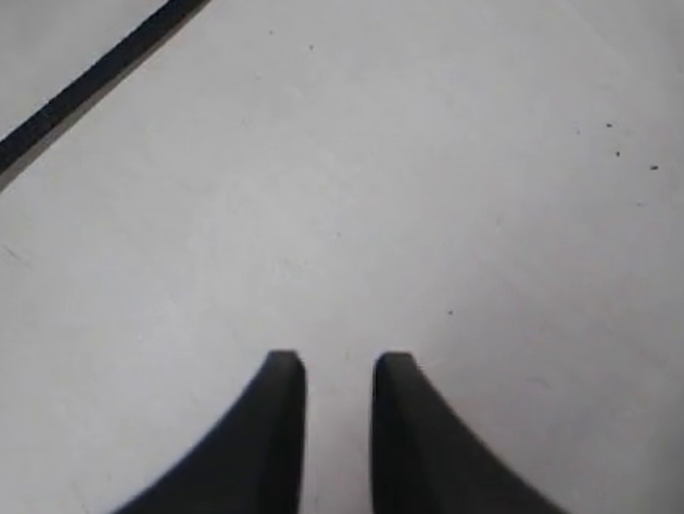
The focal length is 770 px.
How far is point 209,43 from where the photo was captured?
22.7cm

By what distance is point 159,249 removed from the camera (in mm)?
219

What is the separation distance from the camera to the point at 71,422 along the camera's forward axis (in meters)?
0.213

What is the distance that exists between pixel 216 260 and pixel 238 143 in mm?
35

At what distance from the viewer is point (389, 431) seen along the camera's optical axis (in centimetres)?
10.0

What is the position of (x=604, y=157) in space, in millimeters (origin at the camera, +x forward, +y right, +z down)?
(223, 75, -28)

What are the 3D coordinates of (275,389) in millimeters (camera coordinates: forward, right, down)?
(102, -9, 17)

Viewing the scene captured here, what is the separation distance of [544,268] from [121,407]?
0.403 feet

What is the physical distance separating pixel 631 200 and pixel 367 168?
0.074 m

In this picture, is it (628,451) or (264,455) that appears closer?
(264,455)

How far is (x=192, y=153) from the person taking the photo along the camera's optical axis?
223mm

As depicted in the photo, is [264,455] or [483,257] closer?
[264,455]

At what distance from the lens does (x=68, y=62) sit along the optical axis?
0.742 ft

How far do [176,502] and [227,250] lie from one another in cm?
14.7

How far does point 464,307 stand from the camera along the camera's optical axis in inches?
8.54

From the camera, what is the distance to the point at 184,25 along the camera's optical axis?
0.750 ft

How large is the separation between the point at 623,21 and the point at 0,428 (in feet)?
0.692

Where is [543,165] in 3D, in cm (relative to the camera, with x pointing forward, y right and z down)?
(22.2, 5.7, -2.6)

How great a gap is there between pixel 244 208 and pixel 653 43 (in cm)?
12.8

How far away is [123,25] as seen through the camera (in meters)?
0.227
